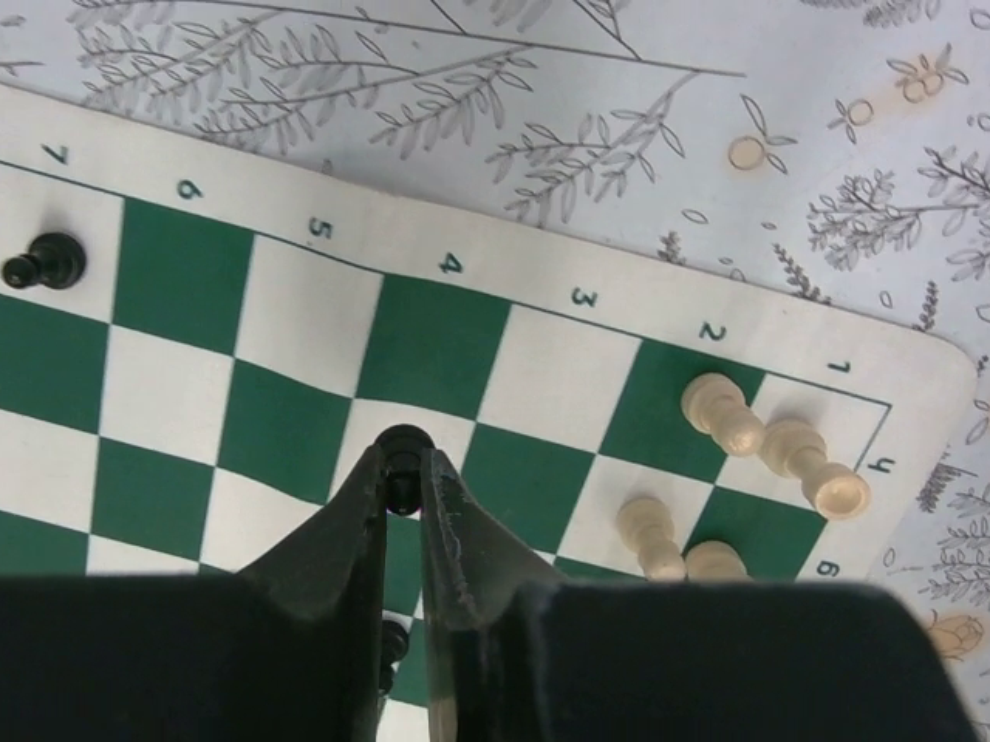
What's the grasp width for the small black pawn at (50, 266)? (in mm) 19 mm
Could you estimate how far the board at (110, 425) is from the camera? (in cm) 20.4 cm
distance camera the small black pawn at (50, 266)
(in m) 0.177 m
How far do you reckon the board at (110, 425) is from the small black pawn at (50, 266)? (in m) 0.052 m
